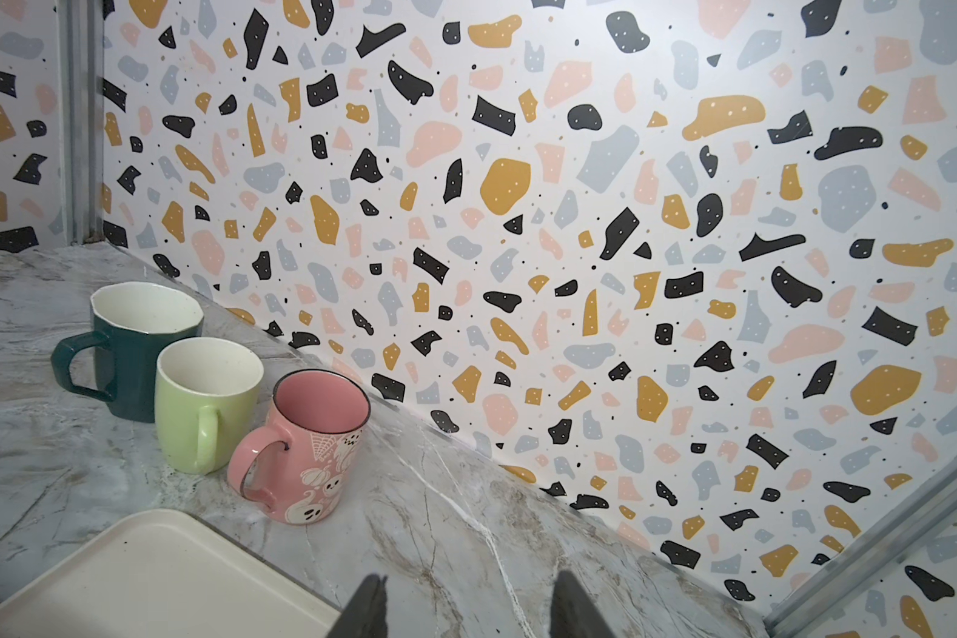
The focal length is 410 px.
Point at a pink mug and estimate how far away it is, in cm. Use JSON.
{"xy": [318, 413], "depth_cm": 41.4}
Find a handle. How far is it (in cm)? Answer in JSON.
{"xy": [88, 339], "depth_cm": 33.9}
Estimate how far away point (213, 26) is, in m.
0.510
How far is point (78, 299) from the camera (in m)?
0.513
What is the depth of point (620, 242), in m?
0.497
